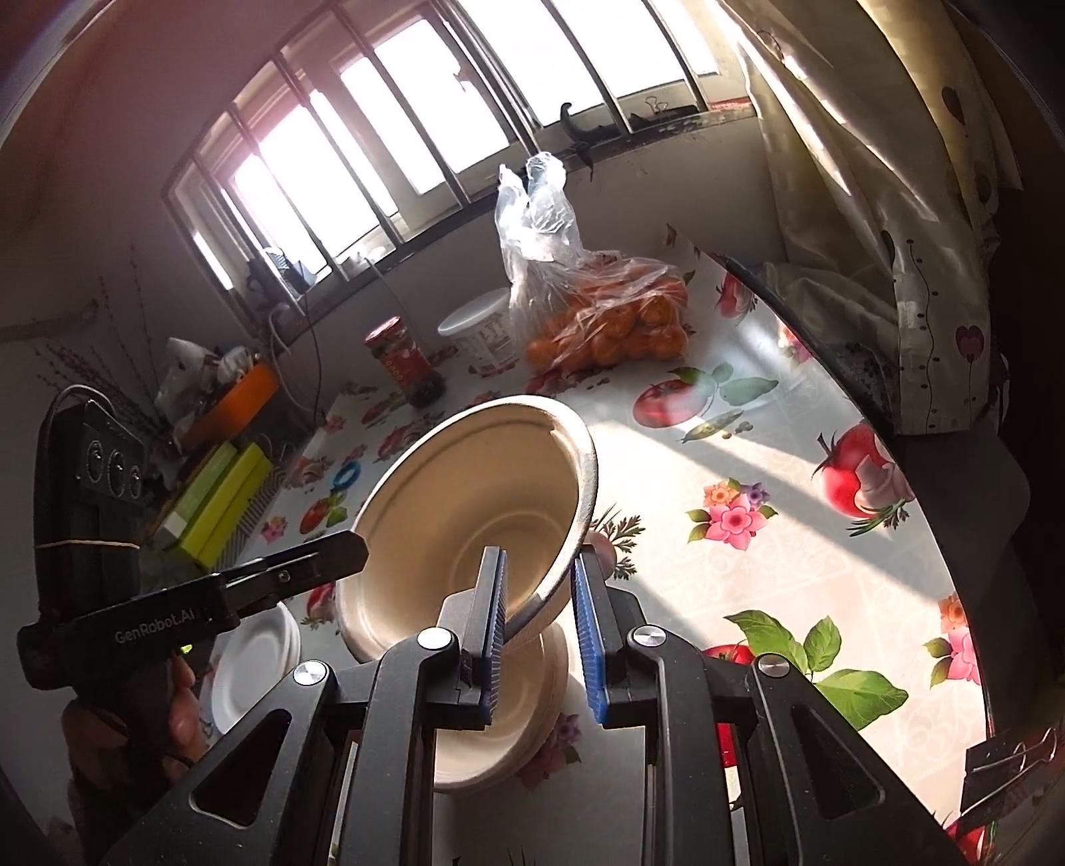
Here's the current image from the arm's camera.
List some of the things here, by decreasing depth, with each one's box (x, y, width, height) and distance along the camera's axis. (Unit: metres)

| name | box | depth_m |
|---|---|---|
| orange box | [180, 362, 100, 91] | 0.688 |
| blue ring | [332, 460, 29, 31] | 0.560 |
| glass jar | [365, 316, 81, 93] | 0.548 |
| white plastic tub | [438, 288, 80, 88] | 0.522 |
| plastic bag of oranges | [495, 153, 193, 220] | 0.440 |
| white plate | [211, 604, 89, 129] | 0.343 |

